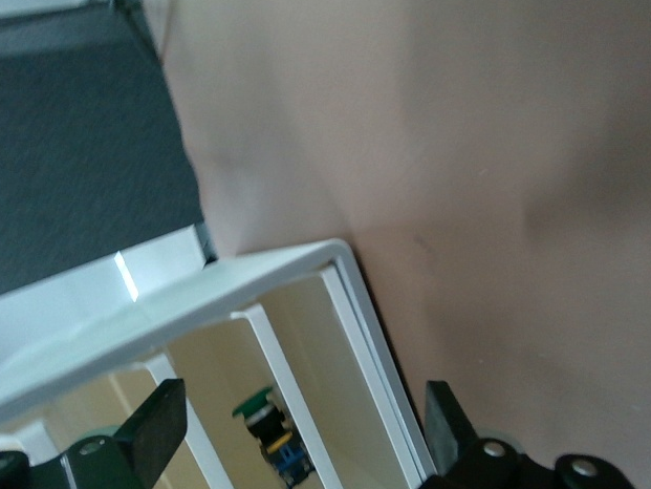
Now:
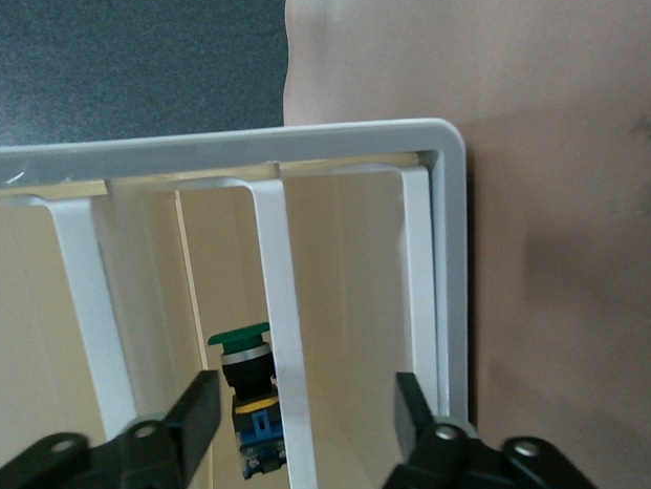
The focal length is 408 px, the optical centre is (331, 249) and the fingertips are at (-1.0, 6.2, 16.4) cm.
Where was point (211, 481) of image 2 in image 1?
out of view
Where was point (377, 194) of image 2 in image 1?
[311, 290]
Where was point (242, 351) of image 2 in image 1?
[256, 411]
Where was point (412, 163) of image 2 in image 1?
[325, 266]
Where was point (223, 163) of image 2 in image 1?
[228, 306]
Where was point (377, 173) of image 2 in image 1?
[308, 278]
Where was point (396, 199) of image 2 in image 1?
[323, 290]
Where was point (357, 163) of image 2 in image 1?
[297, 278]
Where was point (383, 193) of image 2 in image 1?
[314, 289]
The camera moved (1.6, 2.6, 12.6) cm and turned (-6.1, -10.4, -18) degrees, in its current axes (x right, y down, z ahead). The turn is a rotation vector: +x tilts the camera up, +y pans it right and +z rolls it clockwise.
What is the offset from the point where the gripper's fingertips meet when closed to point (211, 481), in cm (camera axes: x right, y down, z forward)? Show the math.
In image 1: out of view, so can't triangulate
Depth ≈ 22.7 cm
Right of the camera ≈ -6.8 cm
Down from the camera ≈ 13.1 cm
From the fingertips = (right, down, depth) - fingertips = (-6.8, 13.1, 22.7) - (-1.0, 6.2, 16.4) = (-5.8, 6.9, 6.3) cm
Between the fingers? no
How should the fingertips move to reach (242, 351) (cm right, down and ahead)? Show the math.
In image 1: (256, 411)
Lens distortion: small
With the camera's turn undone = (256, 411) rotated by (6.1, 10.4, 18) degrees = (294, 342)
Parallax in x = 294 - 242 = 52 px
Pixels from centre = 294 - 331 = -37 px
Depth = (focal length * move right - pixels from centre * move ahead) / parallax = (408 * 1.6 - (-37) * 12.6) / 52 = (652.8 - (-466.2)) / 52 = 1119 / 52 = 21.5 cm
Right of the camera = (x - centre x) * depth / focal length = (242 - 331) * 21.5 / 408 = -4.7 cm
Down from the camera = (y - centre y) * depth / focal length = (351 - 249) * 21.5 / 408 = 5.4 cm
From the fingertips = (right, down, depth) - fingertips = (-4.7, 5.4, 21.5) - (-1.0, 6.2, 16.4) = (-3.7, -0.8, 5.1) cm
Between the fingers? no
